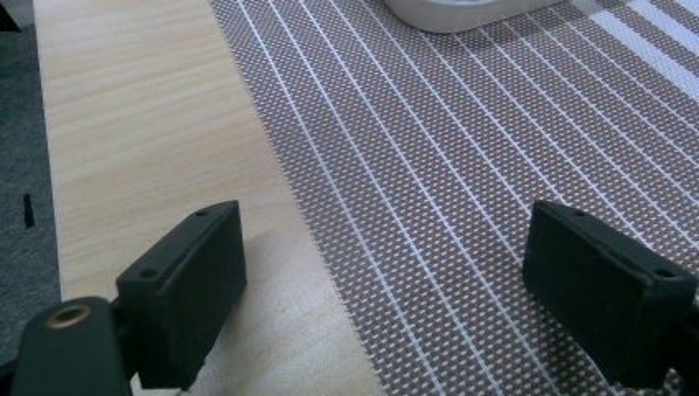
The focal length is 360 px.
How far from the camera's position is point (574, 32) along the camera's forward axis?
0.155m

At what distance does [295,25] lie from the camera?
0.155 m

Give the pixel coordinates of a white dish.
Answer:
(449,12)

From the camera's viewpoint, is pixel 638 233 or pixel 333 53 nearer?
pixel 638 233

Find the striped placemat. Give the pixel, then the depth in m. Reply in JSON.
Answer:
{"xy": [462, 157], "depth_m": 0.122}

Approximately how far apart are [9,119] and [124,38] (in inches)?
46.44

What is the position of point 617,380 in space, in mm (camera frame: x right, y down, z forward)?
(49, 33, 65)

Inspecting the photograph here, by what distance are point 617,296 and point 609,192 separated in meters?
0.066

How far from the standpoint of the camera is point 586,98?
0.446 feet

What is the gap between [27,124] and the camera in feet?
3.162

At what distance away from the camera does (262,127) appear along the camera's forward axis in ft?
0.418

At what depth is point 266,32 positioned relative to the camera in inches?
6.01

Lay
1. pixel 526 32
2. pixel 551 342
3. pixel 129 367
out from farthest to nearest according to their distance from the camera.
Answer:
1. pixel 526 32
2. pixel 551 342
3. pixel 129 367

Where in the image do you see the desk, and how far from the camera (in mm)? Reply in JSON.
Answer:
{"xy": [140, 124], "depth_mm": 128}

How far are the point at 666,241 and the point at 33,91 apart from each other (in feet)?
4.580

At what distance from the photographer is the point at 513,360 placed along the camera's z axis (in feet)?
0.299

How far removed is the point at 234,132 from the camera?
0.415 feet

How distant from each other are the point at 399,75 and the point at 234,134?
0.221 feet

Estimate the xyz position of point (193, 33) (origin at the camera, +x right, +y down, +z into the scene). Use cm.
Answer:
(-6.7, -7.0, 15.2)

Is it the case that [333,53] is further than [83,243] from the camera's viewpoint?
Yes
